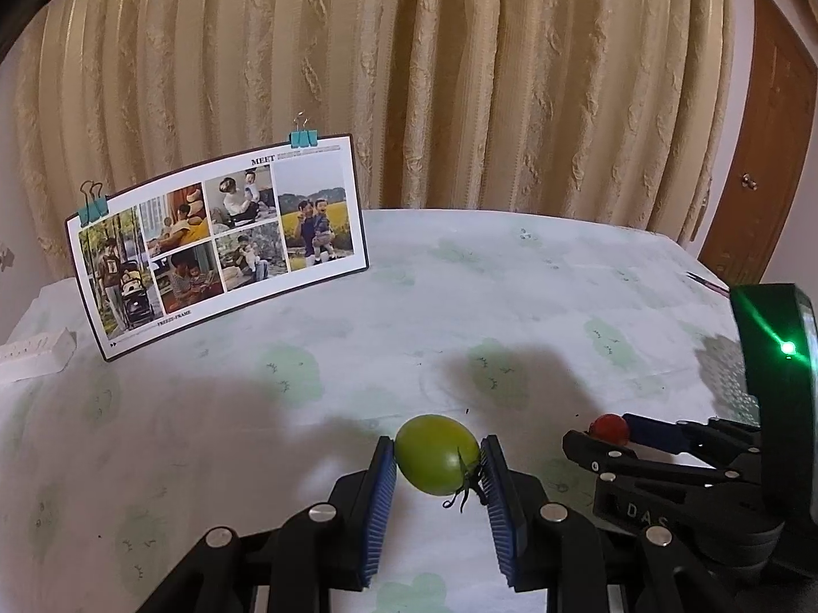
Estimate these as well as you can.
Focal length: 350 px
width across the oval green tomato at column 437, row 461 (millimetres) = 28
